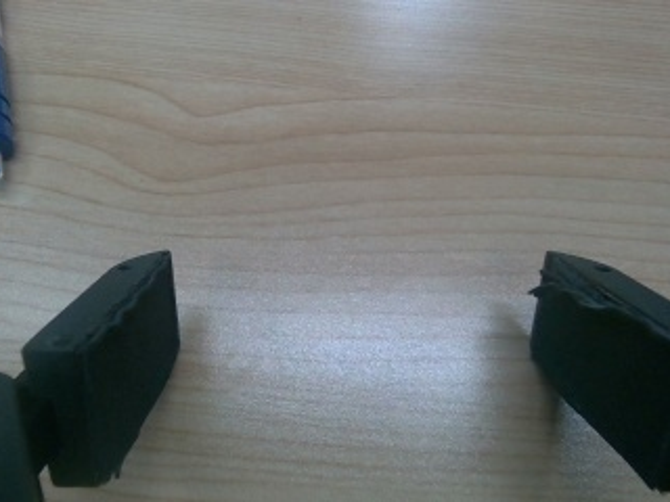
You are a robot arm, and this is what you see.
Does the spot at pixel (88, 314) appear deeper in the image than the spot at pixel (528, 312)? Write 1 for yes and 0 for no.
0
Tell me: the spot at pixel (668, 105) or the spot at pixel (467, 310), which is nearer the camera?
The spot at pixel (467, 310)
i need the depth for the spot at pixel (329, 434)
~9.5 centimeters
